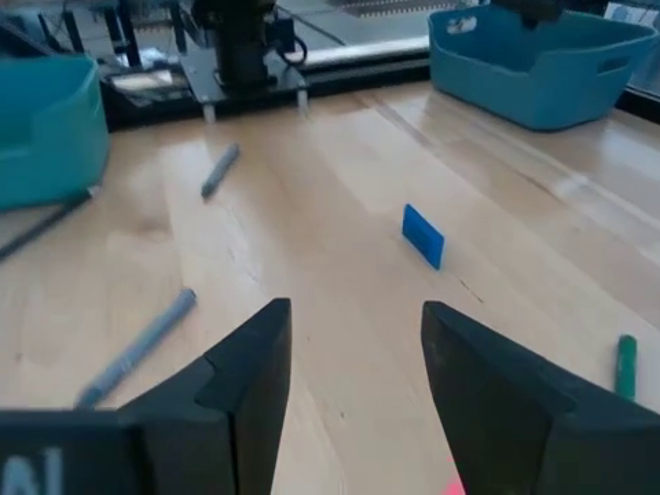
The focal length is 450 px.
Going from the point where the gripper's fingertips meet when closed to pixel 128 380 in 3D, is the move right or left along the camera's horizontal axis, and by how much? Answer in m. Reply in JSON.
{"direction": "left", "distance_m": 0.109}

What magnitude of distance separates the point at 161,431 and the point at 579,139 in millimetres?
483

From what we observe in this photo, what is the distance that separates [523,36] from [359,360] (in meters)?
0.491

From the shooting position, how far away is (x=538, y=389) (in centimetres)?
6.4

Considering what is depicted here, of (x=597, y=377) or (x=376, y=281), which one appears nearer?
(x=597, y=377)

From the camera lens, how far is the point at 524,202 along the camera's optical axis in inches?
13.73

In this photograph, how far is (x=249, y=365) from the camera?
0.238ft

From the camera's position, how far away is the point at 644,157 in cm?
40.5

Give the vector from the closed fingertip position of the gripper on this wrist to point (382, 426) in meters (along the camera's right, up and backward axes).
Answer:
(0.018, -0.063, -0.094)

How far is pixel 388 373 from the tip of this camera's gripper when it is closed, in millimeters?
127

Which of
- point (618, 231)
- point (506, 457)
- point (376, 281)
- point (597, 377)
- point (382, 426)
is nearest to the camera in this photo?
point (506, 457)

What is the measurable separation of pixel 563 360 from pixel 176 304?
213 mm

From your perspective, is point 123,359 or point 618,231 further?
point 618,231

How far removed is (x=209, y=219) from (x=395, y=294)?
153mm

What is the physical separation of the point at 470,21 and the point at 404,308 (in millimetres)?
442

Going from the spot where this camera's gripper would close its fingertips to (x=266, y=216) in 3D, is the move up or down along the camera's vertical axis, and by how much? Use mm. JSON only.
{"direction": "up", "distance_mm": 42}

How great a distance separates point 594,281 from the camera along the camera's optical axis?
0.279m

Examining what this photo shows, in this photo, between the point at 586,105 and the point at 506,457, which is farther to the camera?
the point at 586,105

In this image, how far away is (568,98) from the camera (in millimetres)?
418

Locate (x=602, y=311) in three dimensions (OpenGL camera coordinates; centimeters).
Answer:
(15.6, -3.7, -25.9)

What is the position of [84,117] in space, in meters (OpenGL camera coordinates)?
(-0.190, 0.101, -0.336)

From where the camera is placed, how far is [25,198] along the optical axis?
0.339 m

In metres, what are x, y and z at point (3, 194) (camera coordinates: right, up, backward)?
(-0.251, 0.041, -0.330)

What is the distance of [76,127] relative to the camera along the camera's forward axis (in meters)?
0.327

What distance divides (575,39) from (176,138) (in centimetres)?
44.4

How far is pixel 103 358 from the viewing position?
0.762ft

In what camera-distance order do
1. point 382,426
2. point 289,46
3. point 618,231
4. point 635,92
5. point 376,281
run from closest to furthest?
1. point 382,426
2. point 376,281
3. point 618,231
4. point 635,92
5. point 289,46
